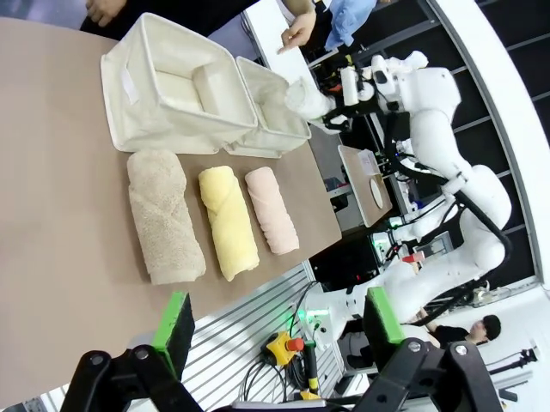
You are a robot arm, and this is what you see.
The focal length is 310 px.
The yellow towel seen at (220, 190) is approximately 74 mm in width.
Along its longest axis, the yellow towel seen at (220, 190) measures 203 mm.
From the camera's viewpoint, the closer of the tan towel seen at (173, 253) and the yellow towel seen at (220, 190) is the tan towel.
